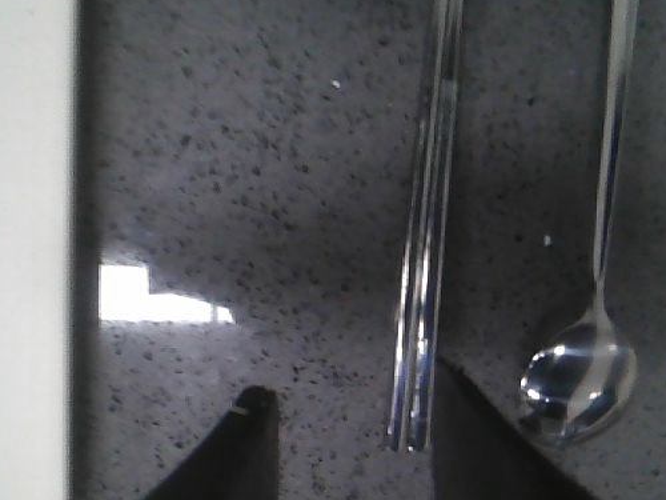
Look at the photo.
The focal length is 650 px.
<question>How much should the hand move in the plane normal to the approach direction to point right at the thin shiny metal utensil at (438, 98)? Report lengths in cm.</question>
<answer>You'd move 2.3 centimeters right and 4.6 centimeters up.</answer>
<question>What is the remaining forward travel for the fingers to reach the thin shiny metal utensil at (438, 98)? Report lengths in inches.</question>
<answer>It's 3.8 inches.</answer>
